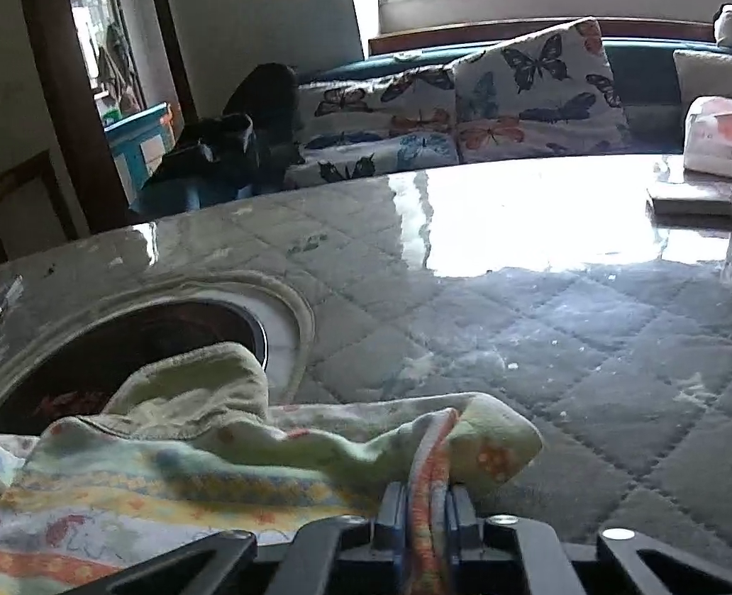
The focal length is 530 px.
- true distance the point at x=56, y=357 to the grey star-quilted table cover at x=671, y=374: 0.421 meters
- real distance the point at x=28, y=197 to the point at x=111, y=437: 3.027 meters
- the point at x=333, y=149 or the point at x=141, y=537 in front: the point at x=141, y=537
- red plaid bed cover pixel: not in this picture
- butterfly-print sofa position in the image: x=481, y=90
